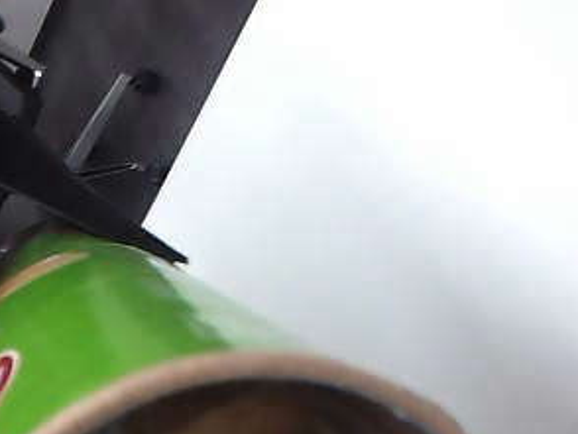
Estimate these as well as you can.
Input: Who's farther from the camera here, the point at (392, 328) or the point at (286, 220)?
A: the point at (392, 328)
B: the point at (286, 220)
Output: B
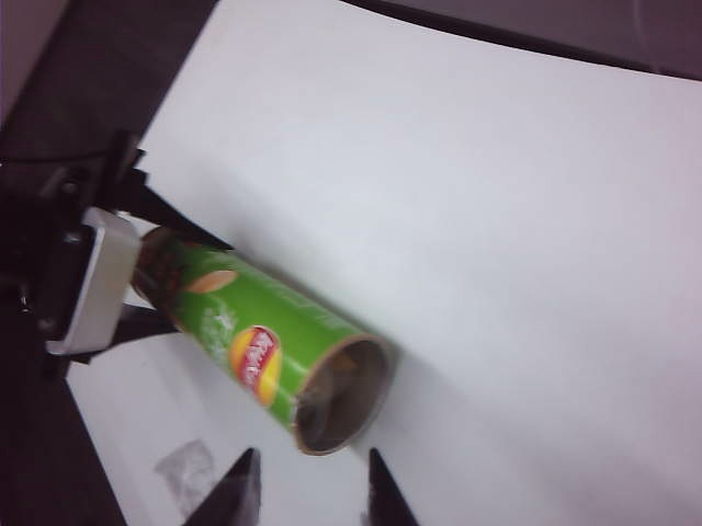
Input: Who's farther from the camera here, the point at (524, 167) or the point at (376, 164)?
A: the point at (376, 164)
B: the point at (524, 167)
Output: A
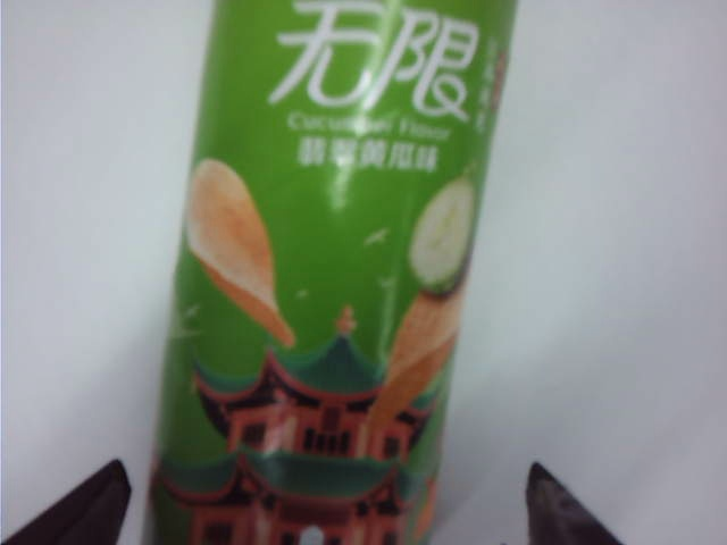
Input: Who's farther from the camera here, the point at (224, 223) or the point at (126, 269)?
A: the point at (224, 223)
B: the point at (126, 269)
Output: B
